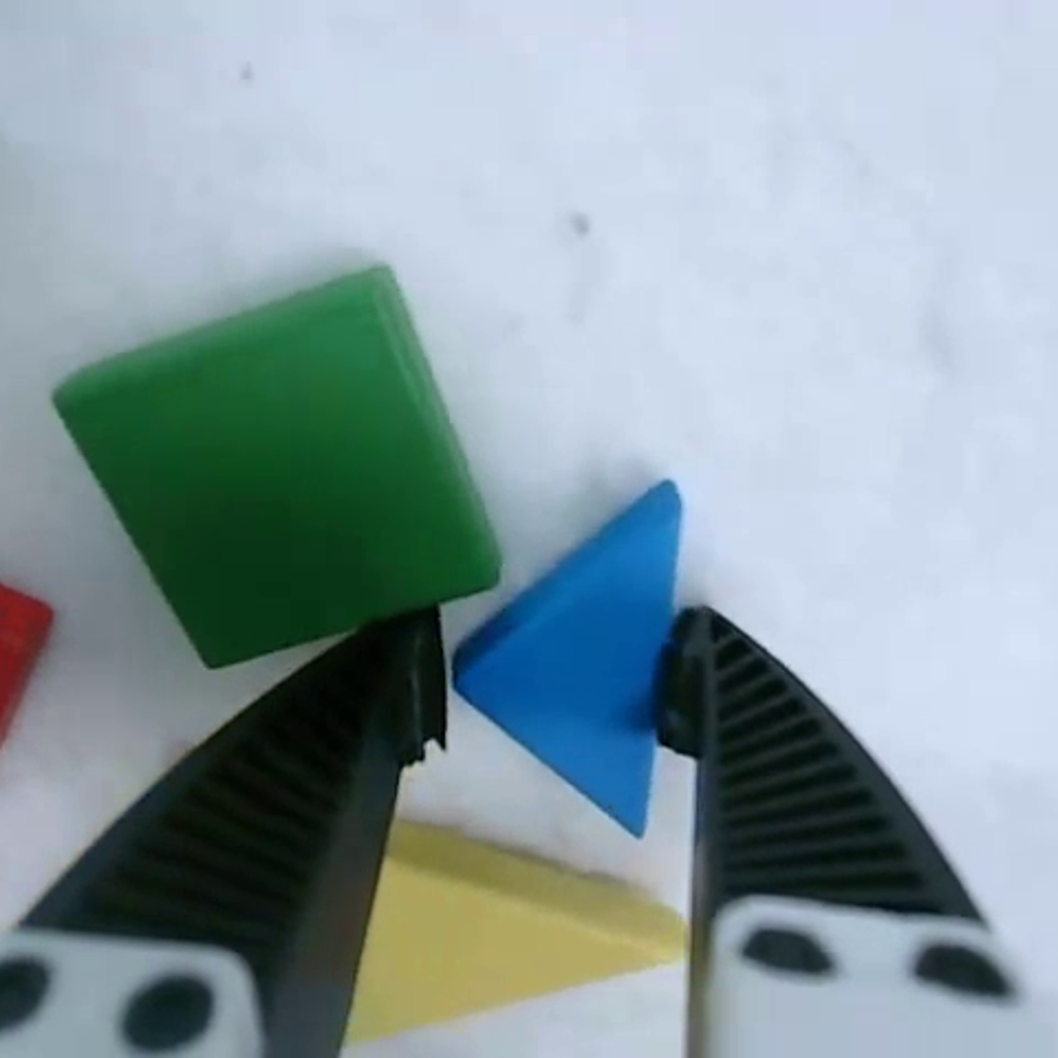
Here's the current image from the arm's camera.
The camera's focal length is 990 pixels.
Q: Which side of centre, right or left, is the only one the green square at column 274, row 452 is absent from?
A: right
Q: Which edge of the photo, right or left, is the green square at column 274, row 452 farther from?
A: right
